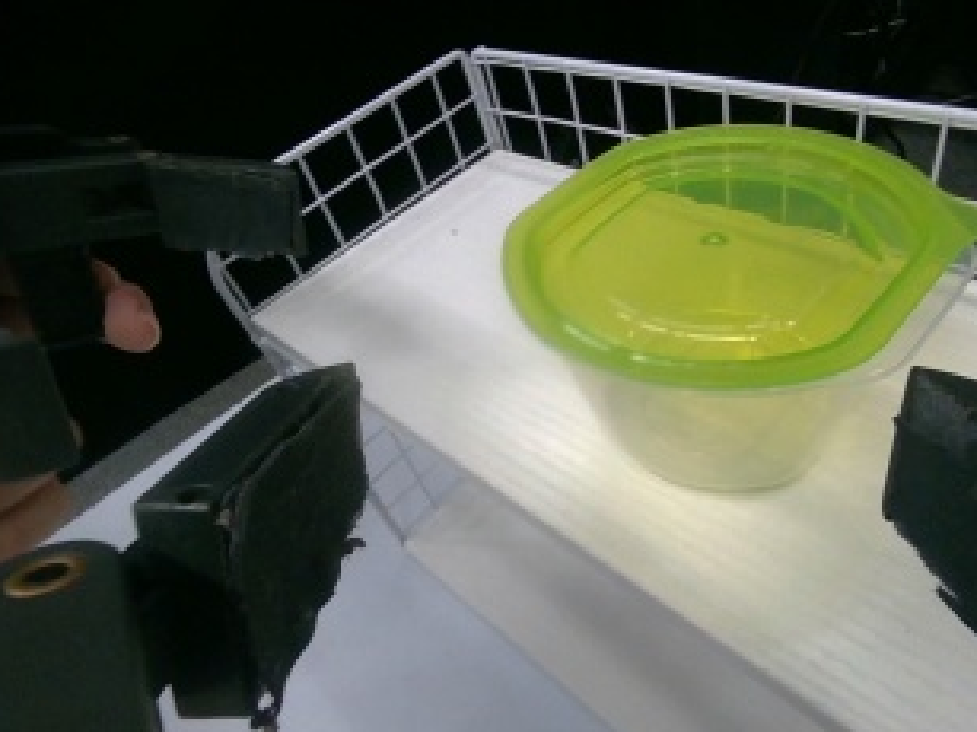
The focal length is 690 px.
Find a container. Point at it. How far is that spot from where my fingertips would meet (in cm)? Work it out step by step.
Where the fingertips would meet: at (610, 415), depth ≈ 11.2 cm
Container: at (736, 389), depth ≈ 13.4 cm
Forward = object depth − fingertip depth = 13.4 − 11.2 = 2.2 cm
Right of the fingertips ≈ 2.6 cm
Down from the fingertips ≈ -0.4 cm
Distance = √(forward² + right² + down²) = √(2.2² + 2.6² + (-0.4)²) = 3.4 cm
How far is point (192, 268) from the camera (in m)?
0.58
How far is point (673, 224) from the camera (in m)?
0.19
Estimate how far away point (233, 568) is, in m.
0.06
